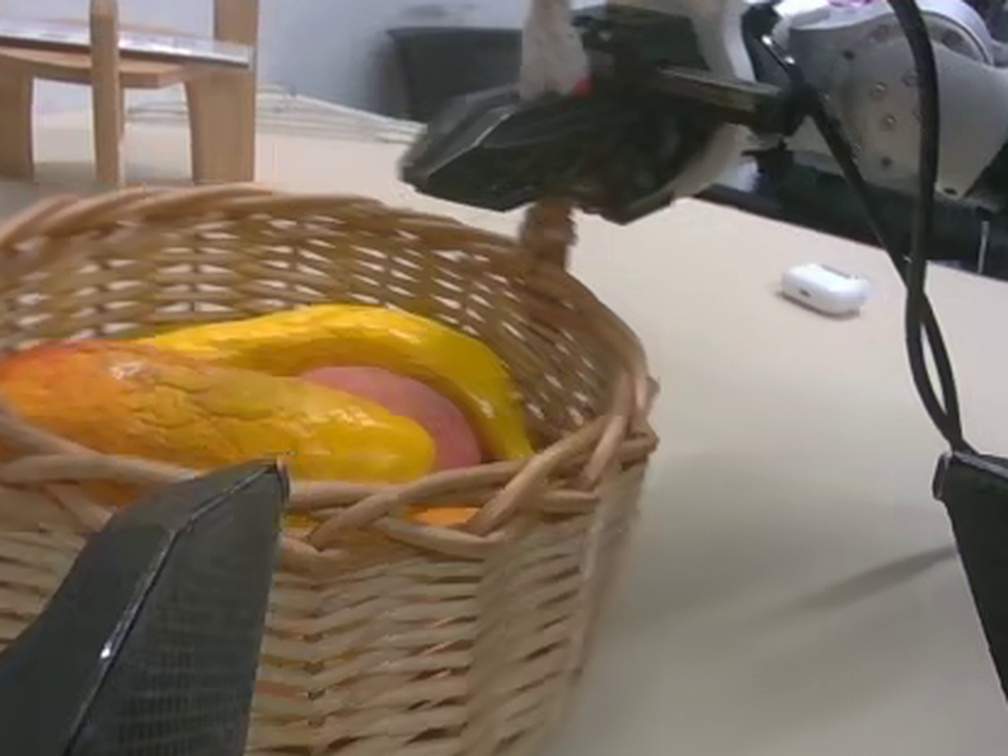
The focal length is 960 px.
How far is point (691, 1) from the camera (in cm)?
28.6
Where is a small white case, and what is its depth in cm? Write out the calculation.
Pixel: (831, 292)
Edge pixels: (783, 276), (863, 303)
Span in pixels = √((863 - 783)² + (303 - 276)²) = 84 px
Physical span ≈ 5.7 cm
Depth = focal length × physical span / span in pixels = 960 × 5.7 / 84 = 65.1 cm
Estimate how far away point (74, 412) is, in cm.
22.6
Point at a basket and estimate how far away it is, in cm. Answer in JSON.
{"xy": [426, 645], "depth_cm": 20.1}
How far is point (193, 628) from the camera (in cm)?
7.6
